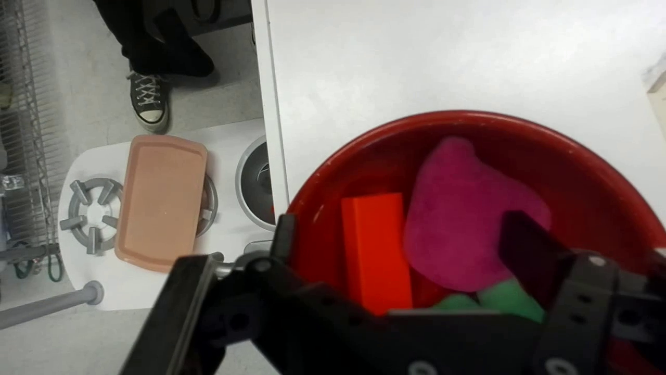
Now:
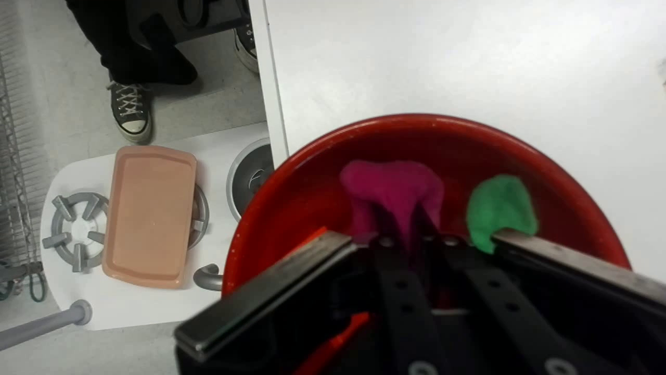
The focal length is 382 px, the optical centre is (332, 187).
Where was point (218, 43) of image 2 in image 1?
[236, 36]
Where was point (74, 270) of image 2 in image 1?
[88, 251]
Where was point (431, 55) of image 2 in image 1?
[422, 57]
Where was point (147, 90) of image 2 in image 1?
[165, 81]
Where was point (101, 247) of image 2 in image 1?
[114, 231]
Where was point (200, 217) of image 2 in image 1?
[208, 207]
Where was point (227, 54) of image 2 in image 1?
[243, 47]
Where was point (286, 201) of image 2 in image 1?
moved
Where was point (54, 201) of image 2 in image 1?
[72, 185]
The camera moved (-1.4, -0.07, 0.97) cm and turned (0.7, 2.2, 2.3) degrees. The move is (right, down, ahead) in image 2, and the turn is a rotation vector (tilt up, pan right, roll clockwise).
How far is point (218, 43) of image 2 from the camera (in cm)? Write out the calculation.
Match in image 1: (236, 36)
Lens distortion: small
Without the rotation = (236, 36) rotated by (-0.7, -2.2, -2.3) degrees = (215, 44)
Shift in x = 215 − 218 = -3 px, too small to triangulate
Depth ≈ 110.8 cm
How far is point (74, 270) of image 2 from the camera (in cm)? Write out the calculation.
Match in image 1: (88, 251)
Lens distortion: small
Without the rotation = (88, 251) rotated by (-0.7, -2.2, -2.3) degrees = (69, 268)
Shift in x = 69 − 74 = -5 px, too small to triangulate
Depth ≈ 66.4 cm
